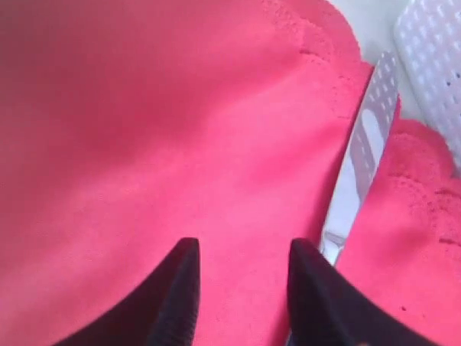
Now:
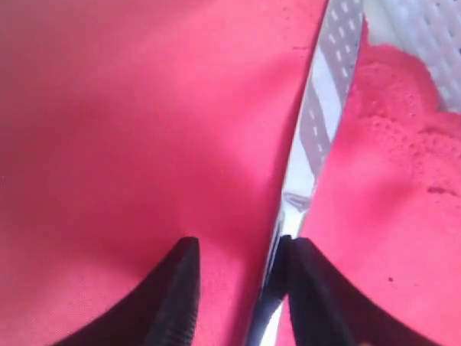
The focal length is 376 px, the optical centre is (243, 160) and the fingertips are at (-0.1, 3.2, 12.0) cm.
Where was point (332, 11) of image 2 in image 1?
[377, 89]
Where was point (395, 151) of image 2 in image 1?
[415, 206]
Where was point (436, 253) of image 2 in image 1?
[442, 292]
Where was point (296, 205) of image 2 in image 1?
[336, 242]
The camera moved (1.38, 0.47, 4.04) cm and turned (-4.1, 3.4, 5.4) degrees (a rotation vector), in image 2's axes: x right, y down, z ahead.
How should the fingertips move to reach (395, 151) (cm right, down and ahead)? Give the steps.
Same point in image 1: (415, 206)
Lens distortion: small
Corrected for the turn = (415, 206) rotated by (4.1, -3.4, -5.4) degrees = (390, 163)
Disparity in y = 163 - 151 = 12 px
Pixels from centre = 163 - 160 = 3 px
Depth = (focal length · move down - pixels from centre · move ahead) / disparity = (376 · 0.47 - 3 · 4.04) / 12 = (176.72 - 12.12) / 12 = 164.6 / 12 = 13.7 cm
Right of the camera = (x - centre x) · depth / focal length = (395 - 243) · 13.7 / 376 = 5.5 cm
Down from the camera = (y - centre y) · depth / focal length = (151 - 160) · 13.7 / 376 = -0.3 cm
From the fingertips = (right, down, depth) - fingertips = (5.5, -0.3, 13.7) - (-0.1, 3.2, 12.0) = (5.6, -3.5, 1.7) cm
If I closed now, would that point be between the fingertips? no
